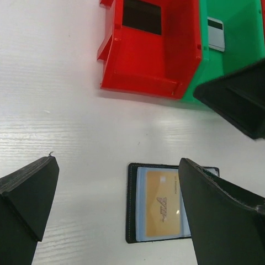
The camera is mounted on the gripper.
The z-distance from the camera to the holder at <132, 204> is 319 mm.
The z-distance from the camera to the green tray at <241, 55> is 401 mm.
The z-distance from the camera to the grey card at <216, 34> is 429 mm.
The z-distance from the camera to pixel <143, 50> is 371 mm.
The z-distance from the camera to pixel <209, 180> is 101 mm.
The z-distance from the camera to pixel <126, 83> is 315 mm.
